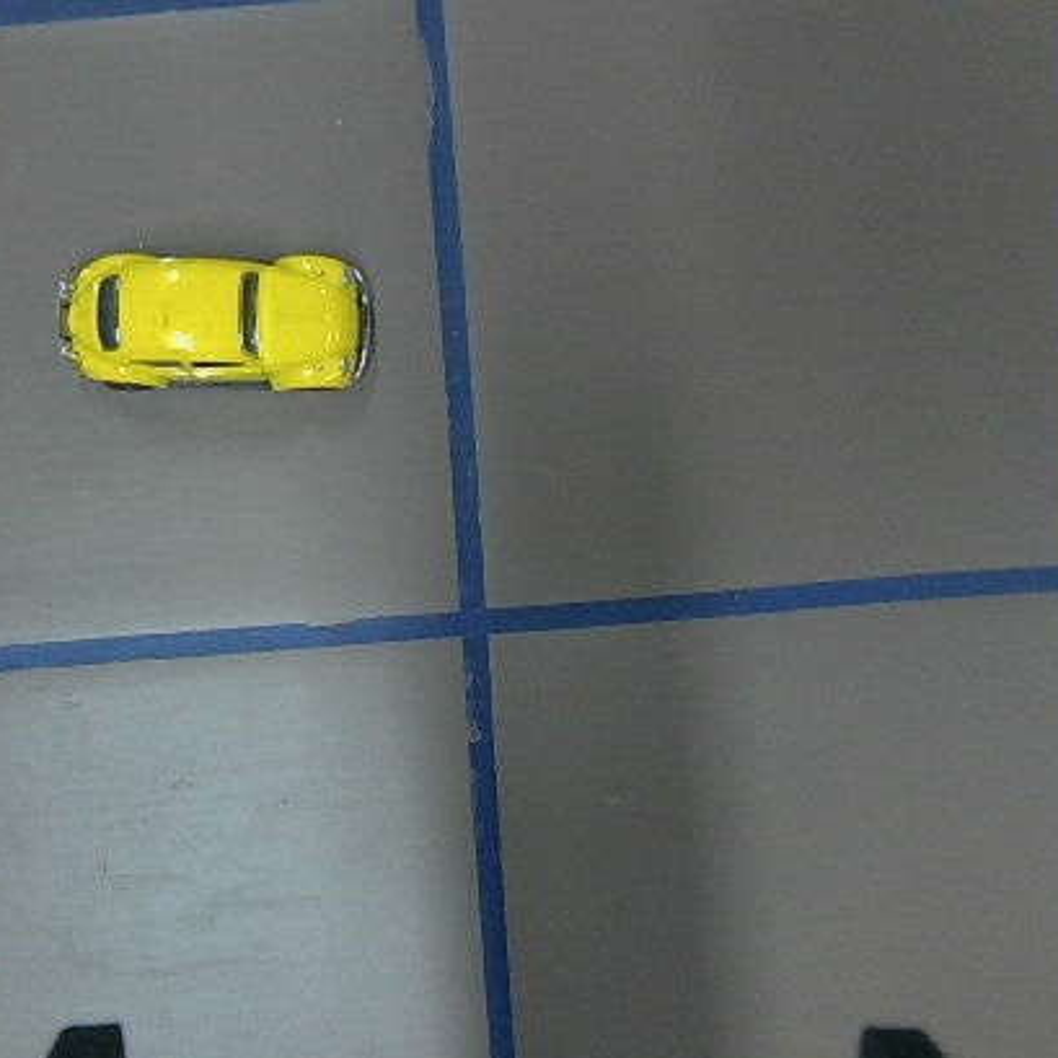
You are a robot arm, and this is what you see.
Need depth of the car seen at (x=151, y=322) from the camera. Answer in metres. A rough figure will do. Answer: Its depth is about 0.43 metres.
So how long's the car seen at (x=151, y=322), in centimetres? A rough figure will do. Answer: It's 11 centimetres long.
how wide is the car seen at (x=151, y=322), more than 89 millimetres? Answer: no
